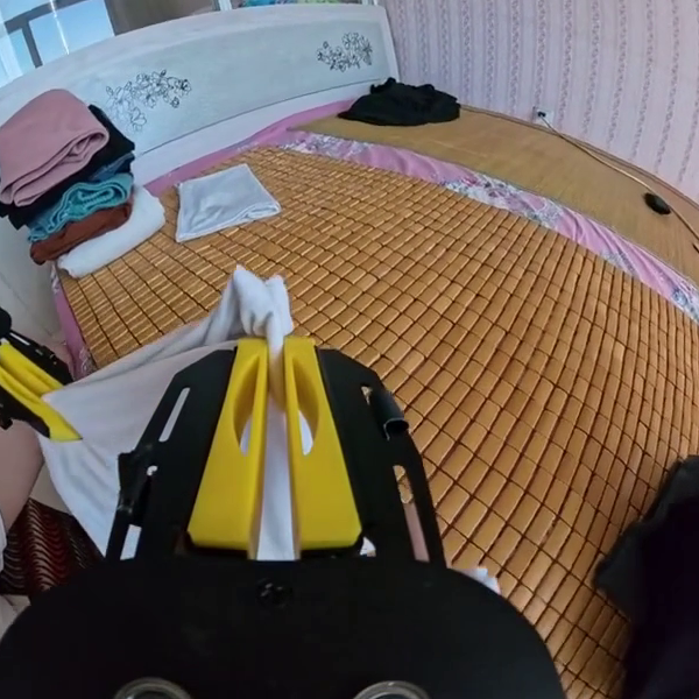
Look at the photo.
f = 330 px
Is the point at (322,55) nearer the camera than the point at (327,362) is? Return a boolean.
false
is the point at (481,299) more distant from the lens than the point at (508,183)
Return a boolean.
false
distance the point at (432,283) and the point at (536,351)
18.6 centimeters
Ranking the point at (536,351) and the point at (432,283) by distance from the camera, which comes out farther?
the point at (432,283)
